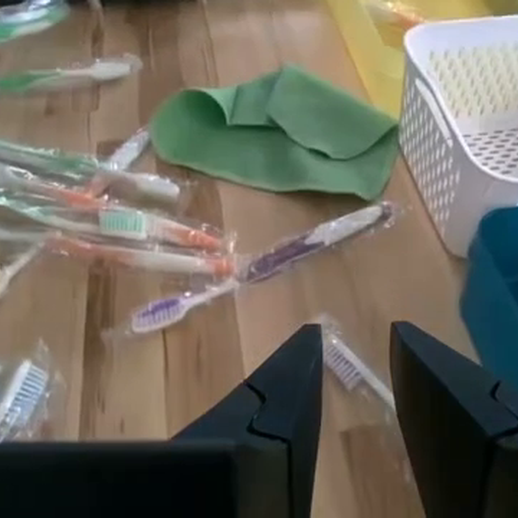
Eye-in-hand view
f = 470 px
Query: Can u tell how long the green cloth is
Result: About 17.4 cm.
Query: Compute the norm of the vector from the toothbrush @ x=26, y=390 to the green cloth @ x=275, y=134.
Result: About 23.5 cm.
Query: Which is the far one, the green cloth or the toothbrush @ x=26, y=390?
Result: The green cloth.
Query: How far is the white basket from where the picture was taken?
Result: About 35.0 cm.
